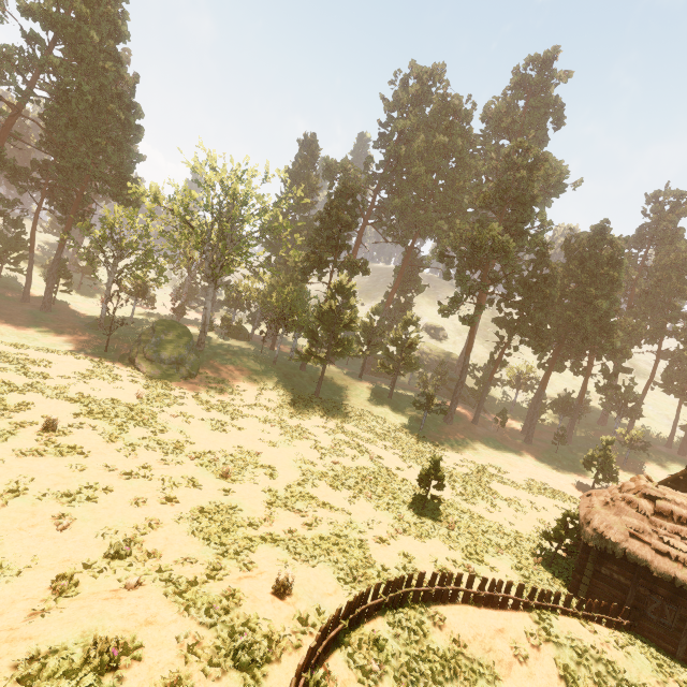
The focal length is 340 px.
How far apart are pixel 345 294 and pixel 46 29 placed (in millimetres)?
40418

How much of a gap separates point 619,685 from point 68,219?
58.1 metres

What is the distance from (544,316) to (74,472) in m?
49.0

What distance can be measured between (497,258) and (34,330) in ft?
168

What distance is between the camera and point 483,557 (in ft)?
58.2

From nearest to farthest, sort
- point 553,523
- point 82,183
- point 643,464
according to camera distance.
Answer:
1. point 553,523
2. point 82,183
3. point 643,464

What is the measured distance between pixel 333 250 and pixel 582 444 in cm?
4605

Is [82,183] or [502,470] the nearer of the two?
[502,470]

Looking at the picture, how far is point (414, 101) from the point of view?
60.1 meters

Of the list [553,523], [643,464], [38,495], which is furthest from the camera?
[643,464]

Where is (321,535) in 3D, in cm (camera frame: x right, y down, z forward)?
(-101, 884, 1584)

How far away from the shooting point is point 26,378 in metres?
22.2

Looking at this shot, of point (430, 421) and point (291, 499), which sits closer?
point (291, 499)

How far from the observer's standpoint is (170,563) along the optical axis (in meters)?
11.4

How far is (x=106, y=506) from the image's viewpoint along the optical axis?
1349 centimetres

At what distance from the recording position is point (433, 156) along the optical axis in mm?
54781

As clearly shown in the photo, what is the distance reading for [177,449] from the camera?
2019 cm

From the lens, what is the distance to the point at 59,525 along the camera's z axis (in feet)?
38.8

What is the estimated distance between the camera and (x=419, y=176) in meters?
50.5

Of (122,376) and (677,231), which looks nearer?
(122,376)

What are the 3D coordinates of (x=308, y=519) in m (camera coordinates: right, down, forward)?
(-1.74, 8.74, 17.11)

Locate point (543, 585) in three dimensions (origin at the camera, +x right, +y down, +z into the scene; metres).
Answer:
(9.89, 11.96, 16.97)

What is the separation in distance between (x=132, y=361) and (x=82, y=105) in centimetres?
2890
